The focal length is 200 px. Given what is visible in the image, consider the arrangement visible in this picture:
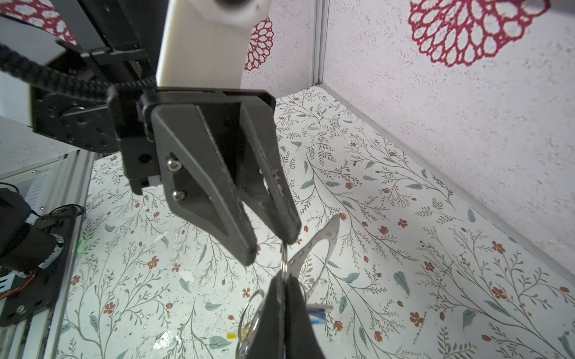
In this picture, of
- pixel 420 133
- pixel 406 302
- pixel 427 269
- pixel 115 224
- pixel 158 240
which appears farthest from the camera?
pixel 420 133

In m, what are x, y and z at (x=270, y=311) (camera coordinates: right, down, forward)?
(-0.005, 0.045, 0.071)

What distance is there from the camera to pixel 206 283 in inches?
12.97

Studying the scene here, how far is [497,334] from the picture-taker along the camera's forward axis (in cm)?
26.7

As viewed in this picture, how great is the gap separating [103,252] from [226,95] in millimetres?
426

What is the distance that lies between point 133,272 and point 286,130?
438 millimetres

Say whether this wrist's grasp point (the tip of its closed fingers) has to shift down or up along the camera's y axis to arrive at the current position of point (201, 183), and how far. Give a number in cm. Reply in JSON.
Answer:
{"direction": "up", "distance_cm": 4.7}

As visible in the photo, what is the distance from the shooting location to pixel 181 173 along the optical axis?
11.4 centimetres

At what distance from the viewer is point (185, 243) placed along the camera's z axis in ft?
1.227

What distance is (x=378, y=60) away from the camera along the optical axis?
51.3 centimetres

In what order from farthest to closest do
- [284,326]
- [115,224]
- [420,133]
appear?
[420,133] > [115,224] > [284,326]

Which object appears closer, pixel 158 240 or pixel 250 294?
pixel 250 294

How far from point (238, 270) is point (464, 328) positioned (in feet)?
1.089

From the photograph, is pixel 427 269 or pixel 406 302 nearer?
pixel 406 302

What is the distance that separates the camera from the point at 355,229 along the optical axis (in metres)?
0.372

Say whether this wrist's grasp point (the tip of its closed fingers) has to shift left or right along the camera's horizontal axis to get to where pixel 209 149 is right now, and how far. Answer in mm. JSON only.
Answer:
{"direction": "left", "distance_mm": 35}

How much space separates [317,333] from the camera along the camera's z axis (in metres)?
0.280

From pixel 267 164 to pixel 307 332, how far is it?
7.0 centimetres

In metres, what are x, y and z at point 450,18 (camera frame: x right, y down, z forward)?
(0.293, -0.261, 0.357)

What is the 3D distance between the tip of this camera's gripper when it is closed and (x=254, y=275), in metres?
0.265

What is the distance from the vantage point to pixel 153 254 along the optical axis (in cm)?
36.5

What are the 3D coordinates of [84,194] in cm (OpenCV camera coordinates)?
(-46.4, 4.2, 46.4)

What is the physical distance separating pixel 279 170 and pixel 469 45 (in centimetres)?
45.0

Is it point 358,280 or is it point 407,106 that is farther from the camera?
point 407,106

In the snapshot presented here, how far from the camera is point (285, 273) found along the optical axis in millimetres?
92

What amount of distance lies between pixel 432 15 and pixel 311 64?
0.405 meters

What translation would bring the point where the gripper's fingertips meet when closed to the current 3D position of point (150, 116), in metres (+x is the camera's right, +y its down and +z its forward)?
(-0.066, -0.078, 0.005)
